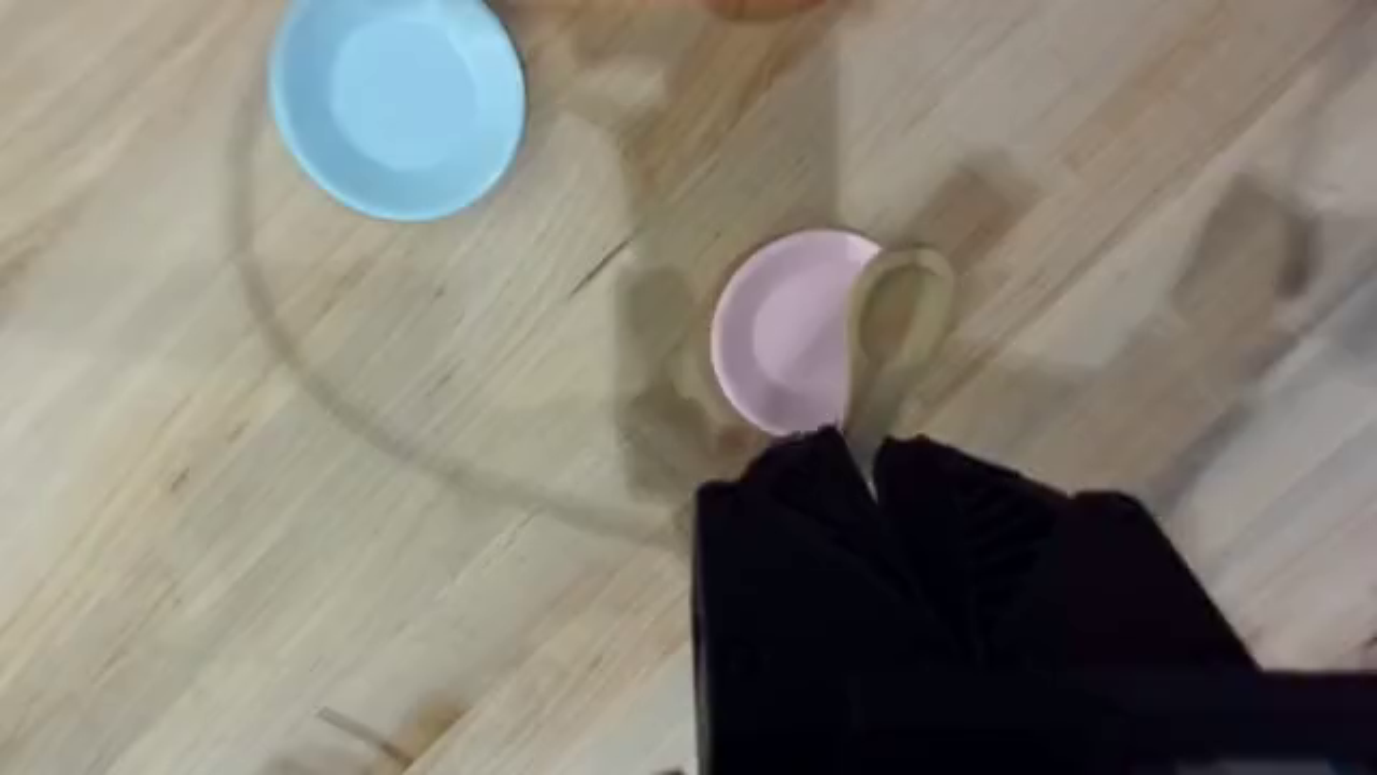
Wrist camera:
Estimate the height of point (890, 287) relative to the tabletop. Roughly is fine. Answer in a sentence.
It's 11 centimeters up.
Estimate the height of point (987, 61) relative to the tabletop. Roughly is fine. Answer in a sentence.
Its height is 0 centimeters.
